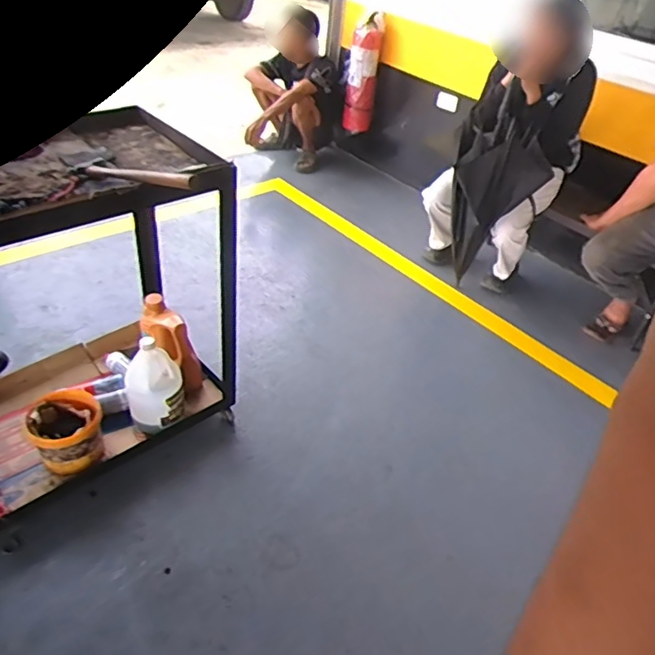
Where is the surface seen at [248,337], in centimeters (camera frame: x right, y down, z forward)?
(-26.6, 3.4, 190.0)

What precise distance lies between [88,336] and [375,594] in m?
1.238

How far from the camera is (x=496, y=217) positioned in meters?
2.018

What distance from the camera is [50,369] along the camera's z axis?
160.4 centimetres

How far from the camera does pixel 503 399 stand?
186.6cm

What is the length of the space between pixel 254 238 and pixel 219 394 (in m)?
1.002

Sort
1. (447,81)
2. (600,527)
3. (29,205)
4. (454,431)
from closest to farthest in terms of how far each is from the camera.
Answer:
(600,527) < (29,205) < (454,431) < (447,81)

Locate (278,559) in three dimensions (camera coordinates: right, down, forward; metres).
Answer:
(-0.114, 0.537, 1.301)

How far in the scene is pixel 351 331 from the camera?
6.793ft

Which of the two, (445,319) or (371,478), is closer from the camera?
(371,478)

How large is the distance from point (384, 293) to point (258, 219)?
0.750 m

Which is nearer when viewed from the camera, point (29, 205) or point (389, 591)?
point (29, 205)

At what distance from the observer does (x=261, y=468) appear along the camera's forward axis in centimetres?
152.2

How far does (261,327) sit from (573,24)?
1442 millimetres

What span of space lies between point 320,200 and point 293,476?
1.577m

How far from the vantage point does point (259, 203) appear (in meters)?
2.706

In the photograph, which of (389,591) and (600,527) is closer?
(600,527)

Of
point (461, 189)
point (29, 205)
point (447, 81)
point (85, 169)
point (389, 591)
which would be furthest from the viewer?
point (447, 81)

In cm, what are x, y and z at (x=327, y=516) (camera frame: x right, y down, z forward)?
(-0.1, 48.9, 145.4)

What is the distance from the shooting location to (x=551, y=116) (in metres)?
1.954

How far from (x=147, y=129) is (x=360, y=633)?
51.93 inches

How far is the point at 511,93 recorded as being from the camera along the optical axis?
1.966 metres

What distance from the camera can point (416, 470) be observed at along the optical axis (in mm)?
1642
